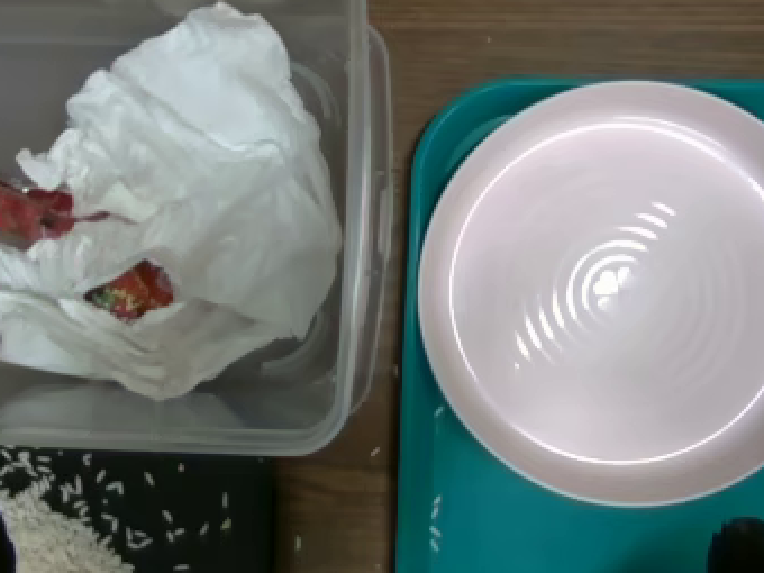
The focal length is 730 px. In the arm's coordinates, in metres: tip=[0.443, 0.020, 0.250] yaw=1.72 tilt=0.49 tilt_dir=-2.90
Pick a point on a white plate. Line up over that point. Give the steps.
White plate: at (634, 277)
Spot straight below the gripper: (389, 377)
Offset right in the picture ≈ 0.111 m
Offset up in the picture ≈ 0.047 m
Picture right, in the arm's axes = (cos(yaw), sin(yaw)) = (cos(1.72), sin(1.72)) = (-0.149, 0.989)
Picture up, in the arm's axes = (-sin(yaw), cos(yaw)) = (-0.989, -0.149)
Move = offset right * picture right + offset up * picture up = 0.111 * (-0.149, 0.989) + 0.047 * (-0.989, -0.149) = (-0.063, 0.103) m
Target = tip + move = (0.443, 0.020) + (-0.063, 0.103) = (0.380, 0.123) m
Distance to move = sqrt((-0.063)^2 + 0.103^2) = 0.121 m
Lined up before moving (within 0.02 m)? 0.121 >= 0.02, so no
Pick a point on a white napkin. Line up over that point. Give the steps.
White napkin: at (185, 153)
Spot straight below the gripper: (389, 377)
Offset right in the picture ≈ -0.091 m
Offset up in the picture ≈ 0.101 m
Picture right, in the arm's axes = (cos(yaw), sin(yaw)) = (cos(1.72), sin(1.72)) = (-0.149, 0.989)
Picture up, in the arm's axes = (-sin(yaw), cos(yaw)) = (-0.989, -0.149)
Move = offset right * picture right + offset up * picture up = -0.091 * (-0.149, 0.989) + 0.101 * (-0.989, -0.149) = (-0.086, -0.105) m
Target = tip + move = (0.443, 0.020) + (-0.086, -0.105) = (0.357, -0.085) m
Distance to move = sqrt((-0.086)^2 + (-0.105)^2) = 0.136 m
Lined up before moving (within 0.02 m)? 0.136 >= 0.02, so no
